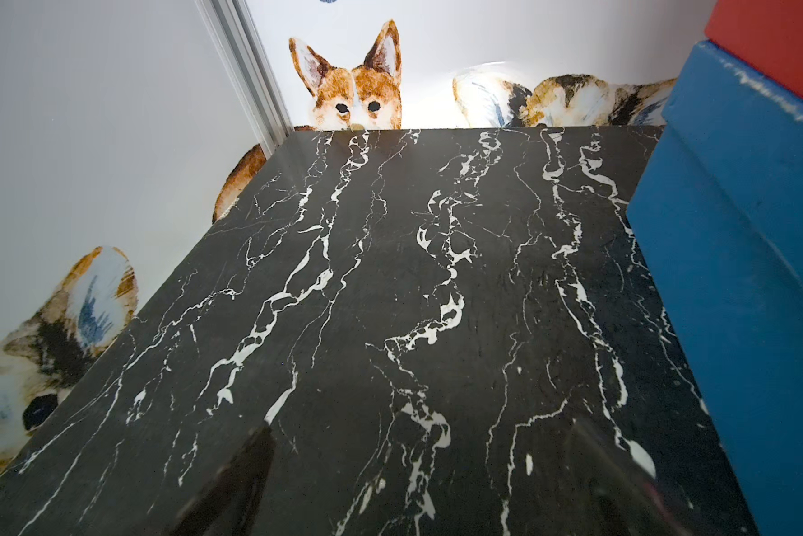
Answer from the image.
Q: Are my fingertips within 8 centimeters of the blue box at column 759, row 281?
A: No
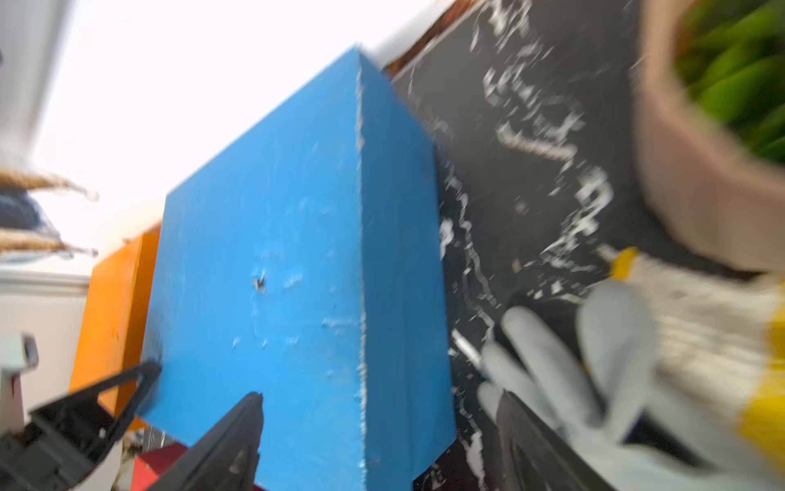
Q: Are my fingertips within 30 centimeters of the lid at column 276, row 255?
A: Yes
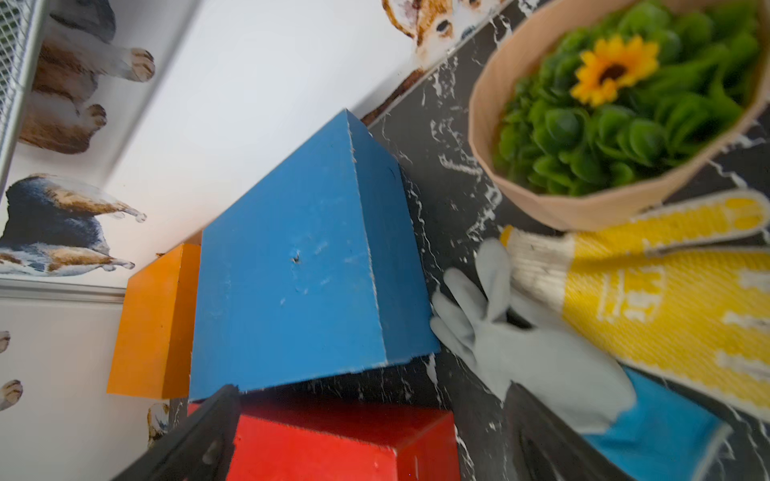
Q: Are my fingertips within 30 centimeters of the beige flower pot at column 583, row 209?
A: Yes
